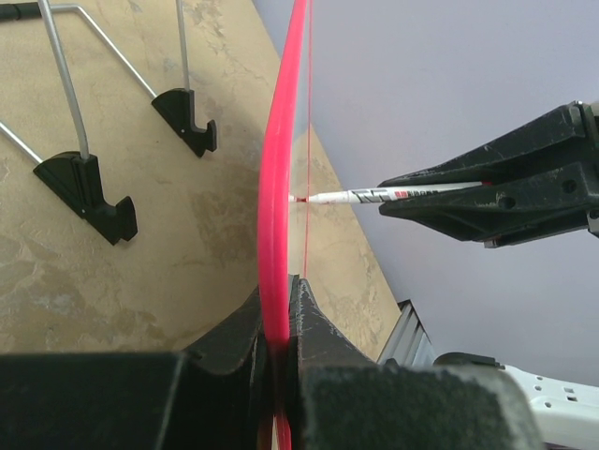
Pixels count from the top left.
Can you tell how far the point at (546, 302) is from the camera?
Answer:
About 61.9 cm.
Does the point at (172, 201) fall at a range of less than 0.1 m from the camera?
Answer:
No.
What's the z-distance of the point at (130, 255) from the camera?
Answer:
About 27.9 cm.
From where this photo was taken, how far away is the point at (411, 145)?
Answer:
About 65.6 cm.
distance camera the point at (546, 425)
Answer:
About 36.0 cm.
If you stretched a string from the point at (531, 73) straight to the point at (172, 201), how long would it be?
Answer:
About 56.0 cm.
